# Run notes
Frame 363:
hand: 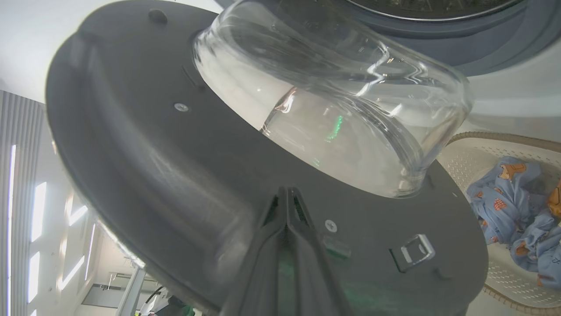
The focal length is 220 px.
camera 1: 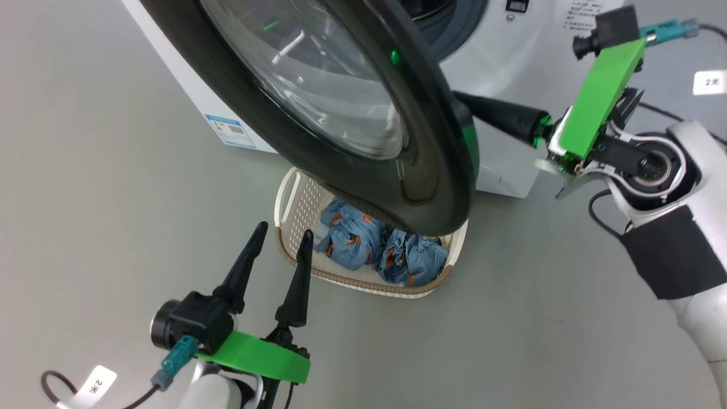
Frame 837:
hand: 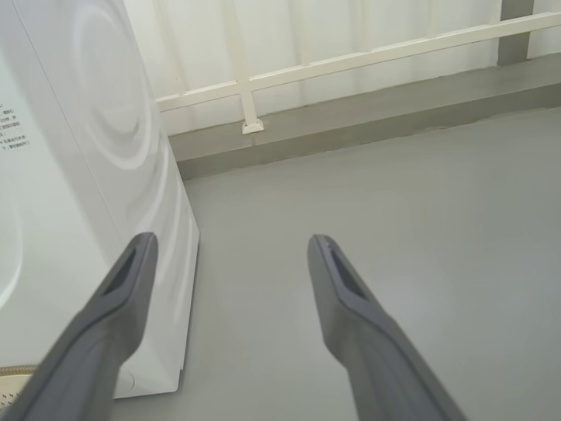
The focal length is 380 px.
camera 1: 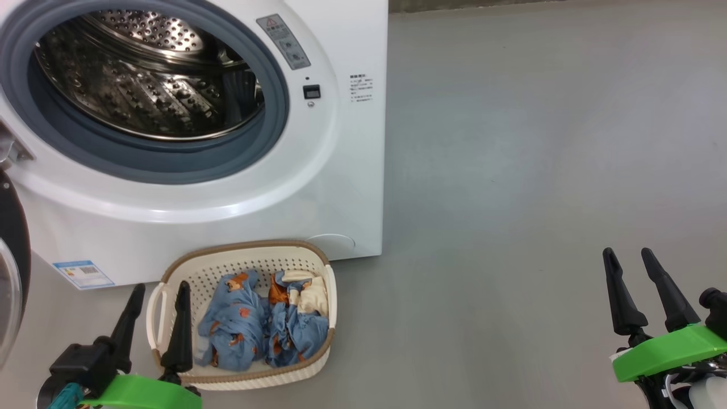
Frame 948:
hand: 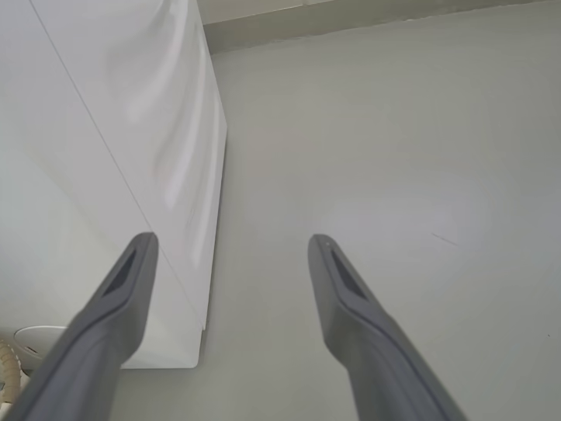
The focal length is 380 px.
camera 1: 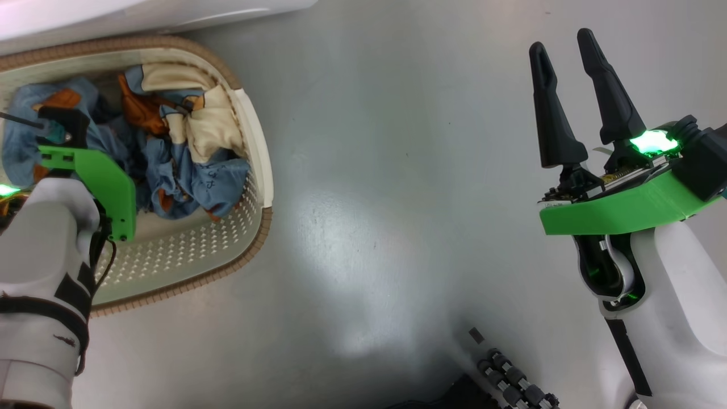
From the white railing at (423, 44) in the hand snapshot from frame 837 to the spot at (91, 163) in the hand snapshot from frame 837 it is 980 millimeters.
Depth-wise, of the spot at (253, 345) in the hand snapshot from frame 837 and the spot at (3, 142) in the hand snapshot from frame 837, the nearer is the spot at (3, 142) in the hand snapshot from frame 837.
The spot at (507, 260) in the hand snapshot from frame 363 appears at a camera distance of 364 millimeters.
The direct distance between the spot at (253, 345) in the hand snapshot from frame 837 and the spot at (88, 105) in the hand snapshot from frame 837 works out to 435 millimeters.
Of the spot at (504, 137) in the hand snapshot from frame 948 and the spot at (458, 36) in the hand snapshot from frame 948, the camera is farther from the spot at (458, 36) in the hand snapshot from frame 948.
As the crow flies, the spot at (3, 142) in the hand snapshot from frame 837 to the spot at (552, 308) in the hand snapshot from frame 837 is 725 millimeters.
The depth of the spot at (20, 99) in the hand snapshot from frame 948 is 138 millimeters.
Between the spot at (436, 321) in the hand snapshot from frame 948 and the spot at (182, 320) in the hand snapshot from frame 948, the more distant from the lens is the spot at (436, 321) in the hand snapshot from frame 948.
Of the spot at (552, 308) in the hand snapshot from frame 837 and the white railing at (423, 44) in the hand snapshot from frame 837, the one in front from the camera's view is the spot at (552, 308) in the hand snapshot from frame 837.
